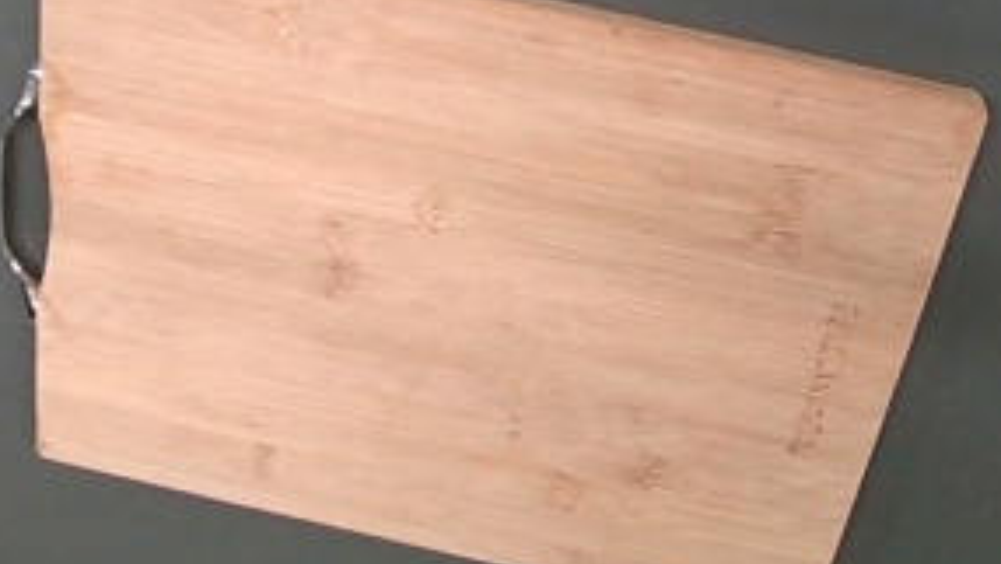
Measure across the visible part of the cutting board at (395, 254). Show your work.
Actual size ≈ 32.6 cm
Endpoints: (48, 179), (900, 364)
Apparent size = √((900 - 48)² + (364 - 179)²) = 872 px
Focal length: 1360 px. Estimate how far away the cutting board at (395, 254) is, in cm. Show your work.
Depth = focal length · actual size / apparent size = 1360 · 32.6 / 872 = 50.8 cm
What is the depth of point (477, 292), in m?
0.508
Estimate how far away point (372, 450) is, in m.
0.546
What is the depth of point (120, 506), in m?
0.591
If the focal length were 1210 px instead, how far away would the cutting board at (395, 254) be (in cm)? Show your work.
Depth = focal length · actual size / apparent size = 1210 · 32.6 / 872 = 45.2 cm
